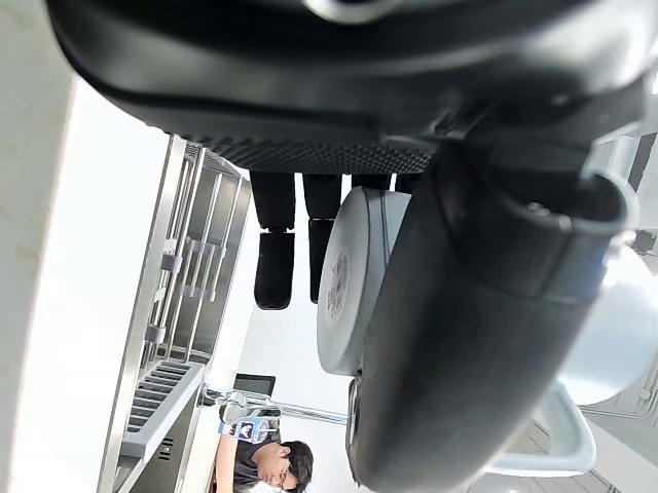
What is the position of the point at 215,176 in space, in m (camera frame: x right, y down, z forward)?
(-0.205, -0.136, 0.490)

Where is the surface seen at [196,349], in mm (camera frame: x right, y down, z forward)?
(-281, 169, 586)

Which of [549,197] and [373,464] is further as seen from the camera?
[373,464]

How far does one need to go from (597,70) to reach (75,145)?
18.6 cm

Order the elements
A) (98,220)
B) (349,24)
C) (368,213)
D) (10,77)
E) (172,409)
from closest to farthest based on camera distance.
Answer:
(349,24)
(368,213)
(10,77)
(98,220)
(172,409)

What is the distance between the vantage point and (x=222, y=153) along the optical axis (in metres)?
0.081

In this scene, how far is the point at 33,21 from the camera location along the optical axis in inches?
4.92

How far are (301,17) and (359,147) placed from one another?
0.111 feet

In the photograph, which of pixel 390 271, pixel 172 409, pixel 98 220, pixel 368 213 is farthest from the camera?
pixel 172 409

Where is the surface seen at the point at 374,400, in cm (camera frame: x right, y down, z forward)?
(0.7, 3.0, 6.7)

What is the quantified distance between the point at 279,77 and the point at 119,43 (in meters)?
0.023

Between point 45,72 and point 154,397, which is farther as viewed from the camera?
point 154,397

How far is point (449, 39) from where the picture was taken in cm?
3.8

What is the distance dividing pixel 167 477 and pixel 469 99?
0.753 metres

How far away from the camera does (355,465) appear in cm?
7.9

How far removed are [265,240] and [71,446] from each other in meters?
0.192

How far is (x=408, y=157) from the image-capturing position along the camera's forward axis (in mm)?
79

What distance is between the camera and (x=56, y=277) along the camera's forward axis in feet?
0.481

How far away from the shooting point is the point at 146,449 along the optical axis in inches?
13.17

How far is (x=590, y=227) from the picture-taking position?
0.043 m

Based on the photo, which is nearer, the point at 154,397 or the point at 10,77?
the point at 10,77

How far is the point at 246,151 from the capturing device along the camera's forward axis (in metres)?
0.081

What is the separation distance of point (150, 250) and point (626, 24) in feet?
0.879
